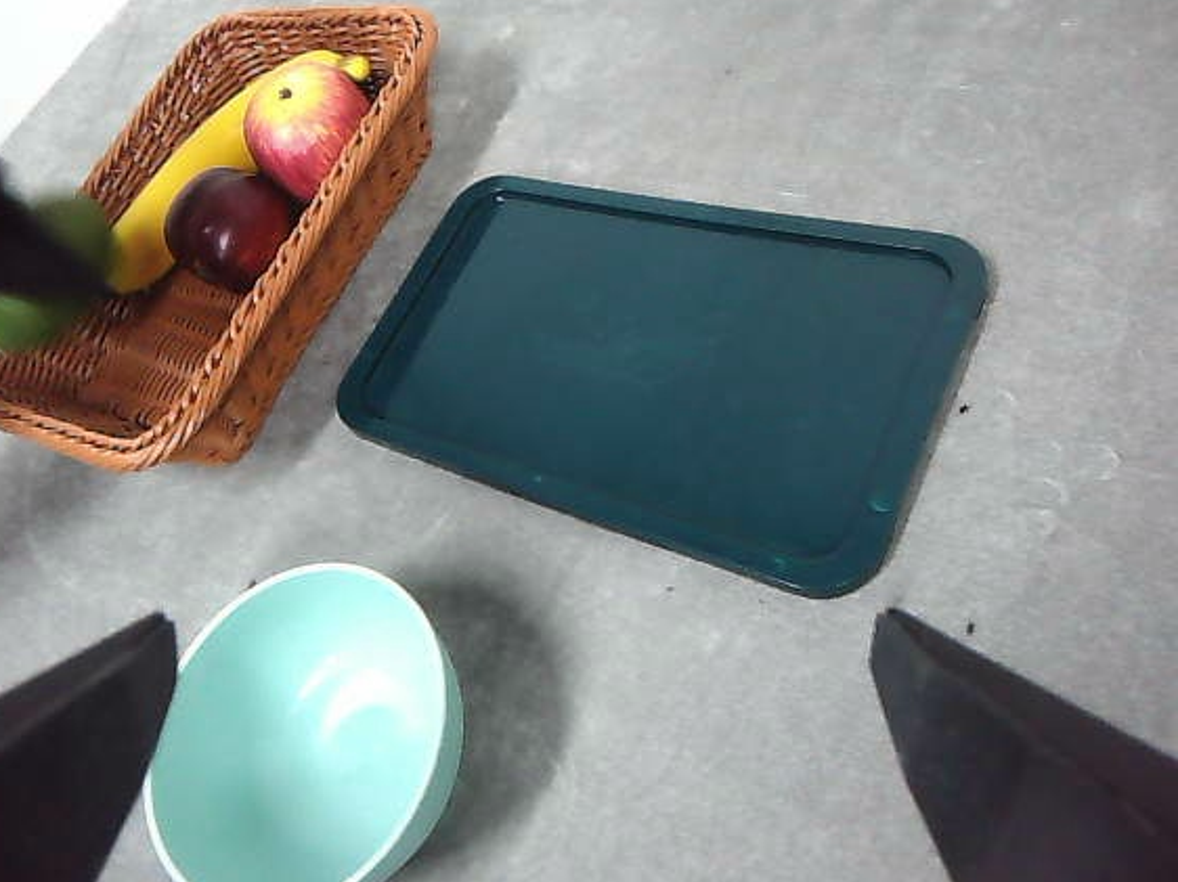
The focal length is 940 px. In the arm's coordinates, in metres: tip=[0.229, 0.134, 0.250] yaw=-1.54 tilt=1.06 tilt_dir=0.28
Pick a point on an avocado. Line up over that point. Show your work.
Avocado: pixel (22, 321)
Where the gripper would land: below the image
Gap right in the image ≈ -0.300 m
Gap up in the image ≈ 0.245 m
Image right, in the arm's axes = (cos(yaw), sin(yaw)) = (cos(-1.54), sin(-1.54)) = (0.031, -1.000)
Image up, in the arm's axes = (-sin(yaw), cos(yaw)) = (1.000, 0.031)
Move = gap right · image right + gap up · image up = -0.300 · (0.031, -1.000) + 0.245 · (1.000, 0.031) = (0.236, 0.308) m
New position = tip + move = (0.229, 0.134) + (0.236, 0.308) = (0.465, 0.442) m
Length of the move = √(0.236² + 0.308²) = 0.388 m
Lined up before the move (within 0.02 m)? 0.388 ≥ 0.02, so no
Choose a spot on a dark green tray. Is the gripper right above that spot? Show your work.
Dark green tray: pixel (675, 373)
Where the gripper would land: below the image
Gap right in the image ≈ -0.022 m
Gap up in the image ≈ 0.208 m
Image right, in the arm's axes = (cos(yaw), sin(yaw)) = (cos(-1.54), sin(-1.54)) = (0.031, -1.000)
Image up, in the arm's axes = (-sin(yaw), cos(yaw)) = (1.000, 0.031)
Move = gap right · image right + gap up · image up = -0.022 · (0.031, -1.000) + 0.208 · (1.000, 0.031) = (0.207, 0.028) m
New position = tip + move = (0.229, 0.134) + (0.207, 0.028) = (0.436, 0.162) m
Length of the move = √(0.207² + 0.028²) = 0.209 m
Lined up (within 0.02 m)? 0.209 ≥ 0.02, so no
